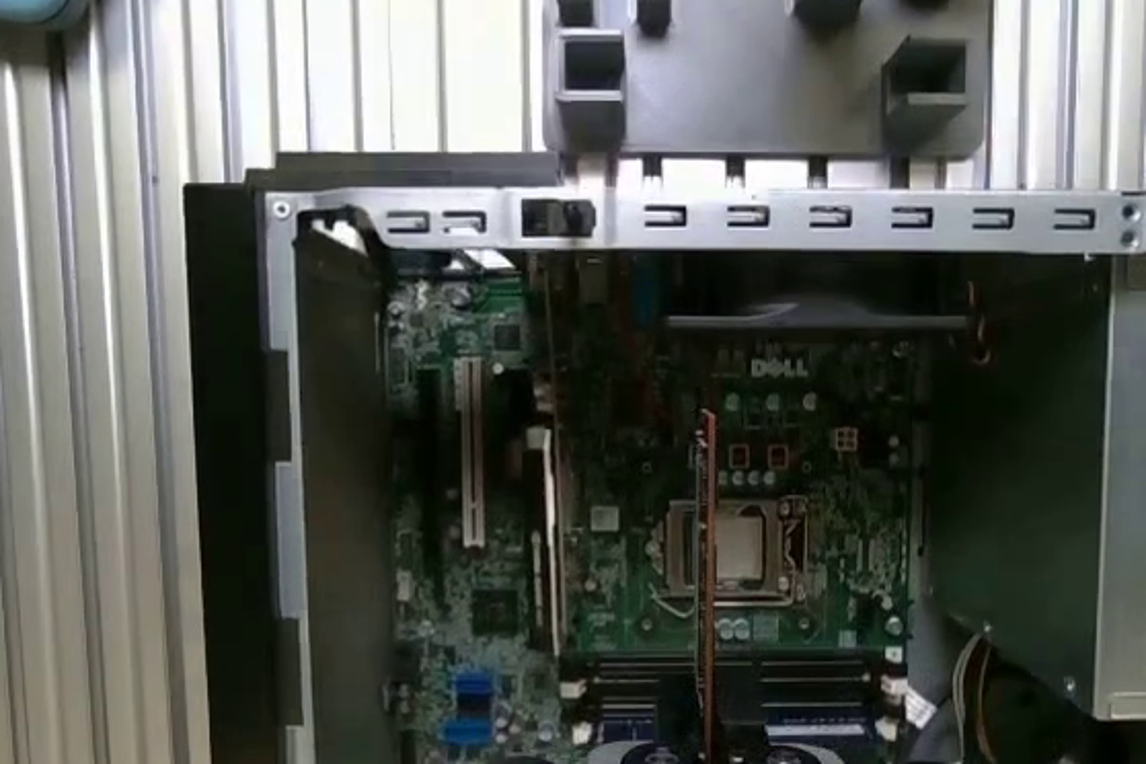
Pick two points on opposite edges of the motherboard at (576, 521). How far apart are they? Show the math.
Real size: about 24.4 cm
Opposite edges: (393, 521), (910, 521)
Size in pixels = 910 - 393 = 517 px
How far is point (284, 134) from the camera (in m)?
0.38
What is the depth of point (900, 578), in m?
0.39
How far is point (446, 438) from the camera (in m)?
0.37
